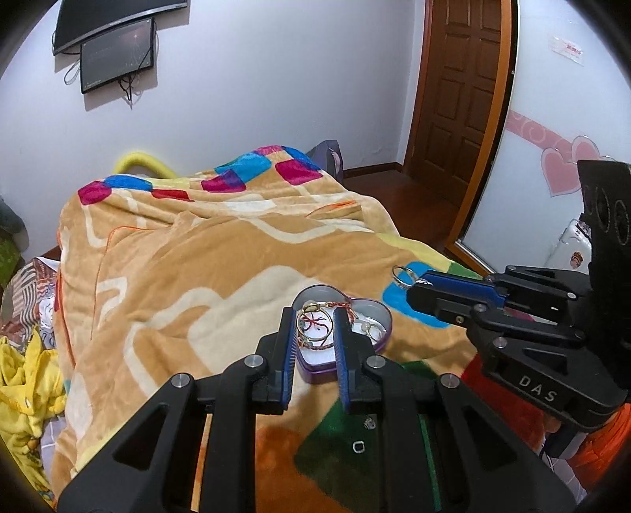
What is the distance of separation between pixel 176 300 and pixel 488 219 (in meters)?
1.296

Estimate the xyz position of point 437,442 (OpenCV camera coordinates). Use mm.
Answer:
(37, 58, 50)

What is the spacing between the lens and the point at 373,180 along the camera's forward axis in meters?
1.952

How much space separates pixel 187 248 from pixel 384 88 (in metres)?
1.936

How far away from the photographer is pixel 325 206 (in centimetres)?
52.3

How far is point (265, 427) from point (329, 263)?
8.72 inches

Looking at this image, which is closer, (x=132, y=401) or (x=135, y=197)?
(x=132, y=401)

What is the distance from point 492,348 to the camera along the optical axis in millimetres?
77

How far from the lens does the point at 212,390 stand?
0.222ft

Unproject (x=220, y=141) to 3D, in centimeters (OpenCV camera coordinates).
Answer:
(-54.1, -64.2, 119.6)

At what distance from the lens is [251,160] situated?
0.673 m

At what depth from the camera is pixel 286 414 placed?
6.80 inches

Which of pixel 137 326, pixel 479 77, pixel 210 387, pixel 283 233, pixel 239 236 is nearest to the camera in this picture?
pixel 210 387

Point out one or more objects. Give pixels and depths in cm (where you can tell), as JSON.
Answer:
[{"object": "heart tin", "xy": [380, 311], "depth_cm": 23.4}, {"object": "gold hoop", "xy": [315, 326]}]

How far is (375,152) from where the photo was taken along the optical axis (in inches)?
75.88

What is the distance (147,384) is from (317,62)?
1662 millimetres

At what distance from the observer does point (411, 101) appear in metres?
1.670

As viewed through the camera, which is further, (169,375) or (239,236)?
(239,236)
